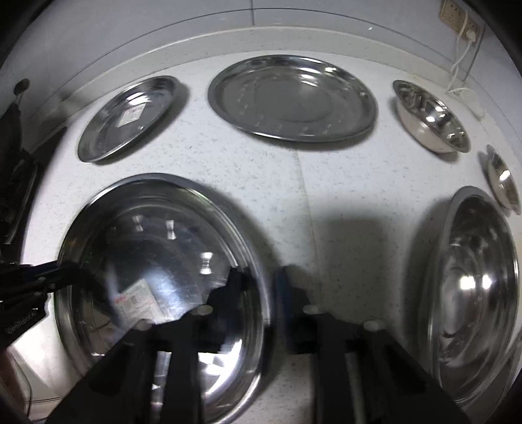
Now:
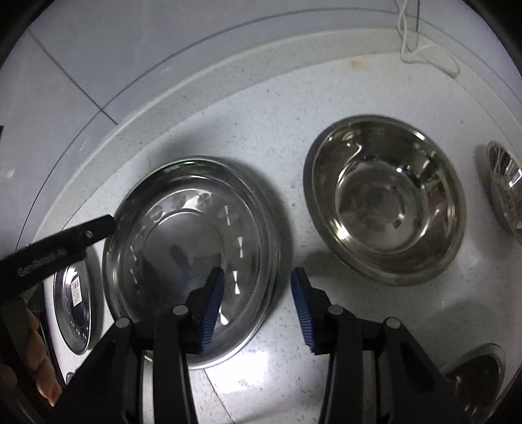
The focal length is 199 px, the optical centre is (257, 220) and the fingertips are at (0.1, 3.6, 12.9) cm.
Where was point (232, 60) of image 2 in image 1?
[347, 35]
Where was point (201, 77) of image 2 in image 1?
[325, 33]
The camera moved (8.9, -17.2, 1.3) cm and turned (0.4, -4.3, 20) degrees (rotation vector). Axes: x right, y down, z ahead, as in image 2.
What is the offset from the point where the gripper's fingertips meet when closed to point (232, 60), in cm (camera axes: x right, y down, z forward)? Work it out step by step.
Match in image 1: (347, 35)
Lens distortion: too large to triangulate
Depth by eye: about 19.9 cm
Right of the camera: about -3.2 cm
Down from the camera: about -21.2 cm
From the fingertips = (right, down, depth) - fingertips = (-3.2, -21.2, 19.9) - (0.1, 3.6, 12.9) = (-3.3, -24.8, 7.0) cm
Between the fingers? no
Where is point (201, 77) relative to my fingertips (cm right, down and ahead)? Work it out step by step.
Match in image 1: (325, 33)
Lens distortion: too large to triangulate
Depth by eye: about 20.5 cm
Right of the camera: about -7.4 cm
Down from the camera: about -18.8 cm
From the fingertips = (right, down, depth) - fingertips = (-7.4, -18.8, 20.5) - (0.1, 3.6, 12.9) = (-7.5, -22.4, 7.6) cm
Between the fingers? no
